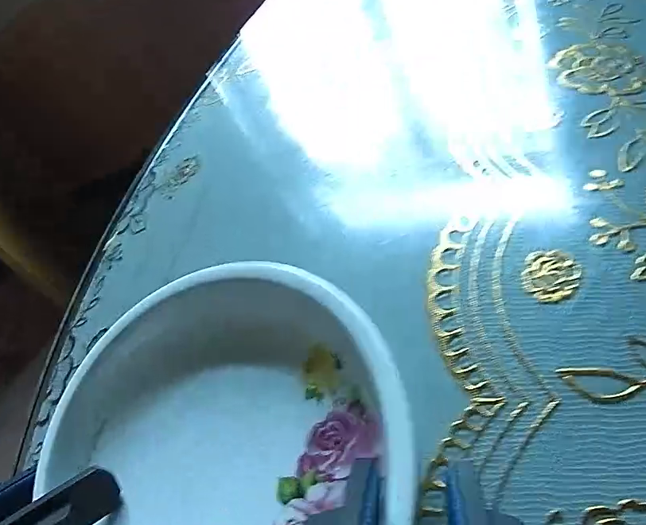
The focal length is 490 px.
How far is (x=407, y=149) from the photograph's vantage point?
22.8 cm

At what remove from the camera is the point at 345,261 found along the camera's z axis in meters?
0.20

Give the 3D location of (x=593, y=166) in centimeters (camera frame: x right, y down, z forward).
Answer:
(10.9, -4.4, 17.9)

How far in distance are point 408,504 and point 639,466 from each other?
7.0 cm

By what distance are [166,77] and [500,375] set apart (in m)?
1.71

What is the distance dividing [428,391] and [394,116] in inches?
6.15

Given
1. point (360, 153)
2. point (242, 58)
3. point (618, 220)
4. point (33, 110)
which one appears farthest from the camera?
point (33, 110)

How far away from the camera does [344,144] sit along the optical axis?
0.826ft

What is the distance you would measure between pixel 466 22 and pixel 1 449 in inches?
85.56

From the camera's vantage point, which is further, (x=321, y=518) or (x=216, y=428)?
(x=216, y=428)

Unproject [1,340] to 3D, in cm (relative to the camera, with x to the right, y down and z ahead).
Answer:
(-159.8, 29.6, 200.8)

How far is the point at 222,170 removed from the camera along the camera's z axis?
0.941 ft

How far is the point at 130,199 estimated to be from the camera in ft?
1.06

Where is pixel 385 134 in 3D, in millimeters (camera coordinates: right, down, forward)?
(30, -66, 244)

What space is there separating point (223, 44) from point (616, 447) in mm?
1584

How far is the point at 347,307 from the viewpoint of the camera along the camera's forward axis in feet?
0.46

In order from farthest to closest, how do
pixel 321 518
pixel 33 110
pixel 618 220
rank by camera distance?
pixel 33 110 > pixel 618 220 > pixel 321 518

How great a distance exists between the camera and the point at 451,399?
14.5 centimetres

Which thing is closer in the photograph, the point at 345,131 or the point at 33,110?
the point at 345,131

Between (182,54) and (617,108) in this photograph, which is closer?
(617,108)

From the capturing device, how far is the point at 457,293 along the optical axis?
168 millimetres

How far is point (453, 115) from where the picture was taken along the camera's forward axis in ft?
0.77

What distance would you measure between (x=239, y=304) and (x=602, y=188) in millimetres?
146
